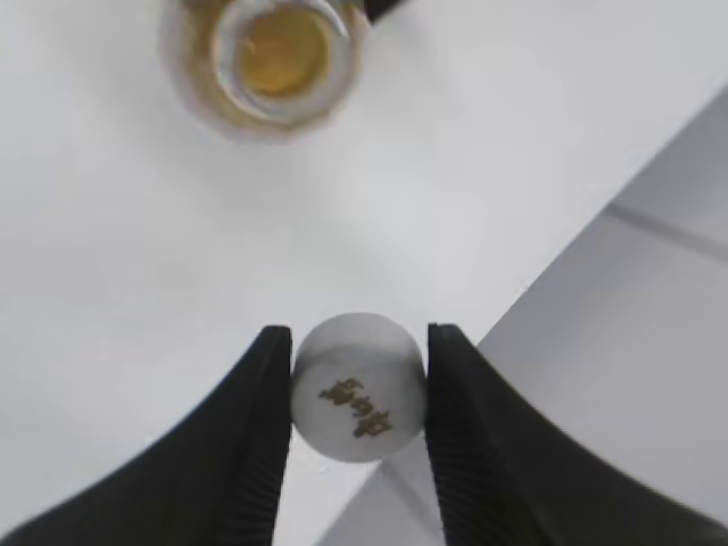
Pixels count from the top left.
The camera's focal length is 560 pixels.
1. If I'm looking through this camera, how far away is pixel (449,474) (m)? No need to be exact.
0.10 meters.
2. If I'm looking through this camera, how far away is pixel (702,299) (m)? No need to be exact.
0.53 meters.
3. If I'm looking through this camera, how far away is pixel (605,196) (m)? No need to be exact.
0.51 meters.
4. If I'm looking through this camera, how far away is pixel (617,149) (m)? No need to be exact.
0.50 meters.
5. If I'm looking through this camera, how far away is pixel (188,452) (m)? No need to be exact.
0.07 meters.
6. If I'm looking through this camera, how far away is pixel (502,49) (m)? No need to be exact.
0.41 meters.
